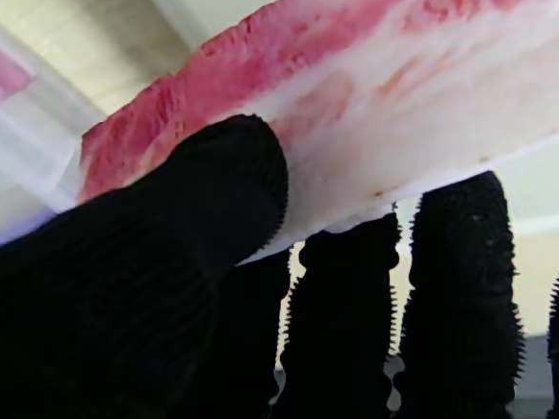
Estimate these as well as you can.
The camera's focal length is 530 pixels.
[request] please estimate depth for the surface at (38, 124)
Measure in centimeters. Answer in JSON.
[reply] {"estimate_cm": 24.9}
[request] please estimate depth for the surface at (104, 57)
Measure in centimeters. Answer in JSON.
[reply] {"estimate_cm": 25.4}
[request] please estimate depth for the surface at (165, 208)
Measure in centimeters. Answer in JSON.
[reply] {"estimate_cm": 6.9}
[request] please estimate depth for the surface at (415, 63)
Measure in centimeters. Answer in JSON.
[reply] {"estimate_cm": 10.6}
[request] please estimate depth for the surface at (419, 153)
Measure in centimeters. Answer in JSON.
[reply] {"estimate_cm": 10.2}
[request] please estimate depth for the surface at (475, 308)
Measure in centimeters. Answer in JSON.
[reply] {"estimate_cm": 11.4}
